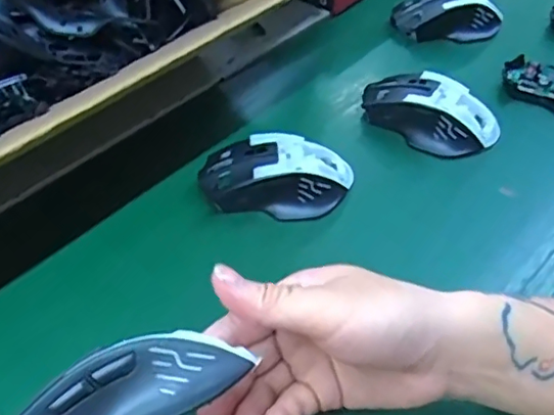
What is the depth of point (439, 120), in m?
0.47
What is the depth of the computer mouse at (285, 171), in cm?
45.2
